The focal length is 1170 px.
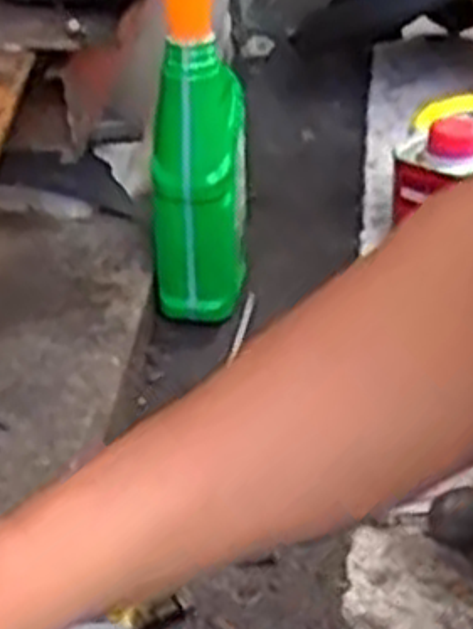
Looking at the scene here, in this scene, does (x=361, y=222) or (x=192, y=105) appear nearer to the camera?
(x=192, y=105)

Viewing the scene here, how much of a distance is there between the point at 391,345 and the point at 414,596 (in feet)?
1.082

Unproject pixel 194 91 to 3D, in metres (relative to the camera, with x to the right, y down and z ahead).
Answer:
(-0.030, -0.161, 0.865)

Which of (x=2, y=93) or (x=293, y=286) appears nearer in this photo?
(x=2, y=93)

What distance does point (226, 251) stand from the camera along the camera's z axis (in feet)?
3.074

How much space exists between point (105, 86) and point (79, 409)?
0.356 meters

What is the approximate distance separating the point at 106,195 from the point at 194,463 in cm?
65.1

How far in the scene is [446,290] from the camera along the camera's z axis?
1.354ft

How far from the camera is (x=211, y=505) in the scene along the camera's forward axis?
0.403 m

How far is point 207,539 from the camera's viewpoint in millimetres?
404

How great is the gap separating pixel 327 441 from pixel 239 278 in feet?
1.815

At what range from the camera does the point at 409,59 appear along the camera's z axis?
1419 millimetres

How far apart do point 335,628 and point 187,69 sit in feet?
1.347

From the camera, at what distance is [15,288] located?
0.937m

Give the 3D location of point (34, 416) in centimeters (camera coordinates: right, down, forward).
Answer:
(-13.5, 6.8, 77.9)

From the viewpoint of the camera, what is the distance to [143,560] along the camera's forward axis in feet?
1.306

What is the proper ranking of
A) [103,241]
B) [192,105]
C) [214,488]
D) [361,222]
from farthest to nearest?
[361,222] > [103,241] > [192,105] > [214,488]

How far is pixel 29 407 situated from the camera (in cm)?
78.7

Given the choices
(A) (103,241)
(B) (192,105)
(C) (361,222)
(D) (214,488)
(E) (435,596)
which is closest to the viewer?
(D) (214,488)

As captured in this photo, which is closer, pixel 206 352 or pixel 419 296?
pixel 419 296

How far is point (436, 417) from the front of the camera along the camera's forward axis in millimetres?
411

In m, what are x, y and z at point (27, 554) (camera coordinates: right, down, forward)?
(-0.070, 0.080, 0.387)
